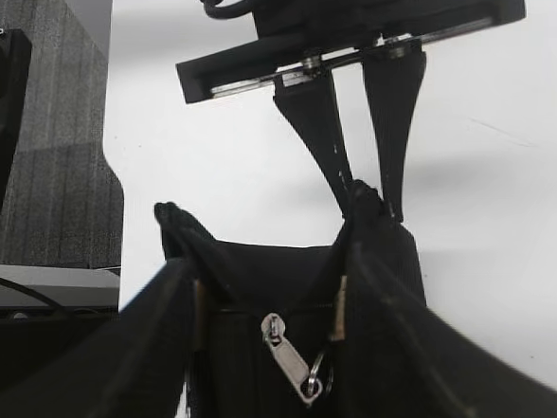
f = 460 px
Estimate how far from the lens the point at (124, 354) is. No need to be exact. Approximately 8 centimeters.
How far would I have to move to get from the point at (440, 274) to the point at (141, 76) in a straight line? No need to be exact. About 35 centimeters.
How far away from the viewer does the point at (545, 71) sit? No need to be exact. Approximately 41 centimeters.
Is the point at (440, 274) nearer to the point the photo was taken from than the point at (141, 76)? Yep
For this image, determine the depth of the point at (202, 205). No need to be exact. That's 42 centimeters.
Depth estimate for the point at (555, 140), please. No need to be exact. That's 39 centimeters.
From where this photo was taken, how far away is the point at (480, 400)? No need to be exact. About 6 centimeters from the camera.
